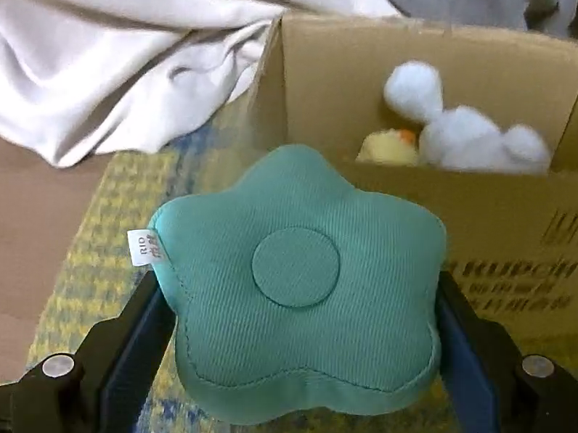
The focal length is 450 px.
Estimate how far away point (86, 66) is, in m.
0.378
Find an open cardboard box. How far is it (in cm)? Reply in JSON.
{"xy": [520, 238], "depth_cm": 18.4}
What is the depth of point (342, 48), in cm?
28.9
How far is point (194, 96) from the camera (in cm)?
42.9
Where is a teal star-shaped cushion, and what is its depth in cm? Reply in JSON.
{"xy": [303, 289], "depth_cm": 9.9}
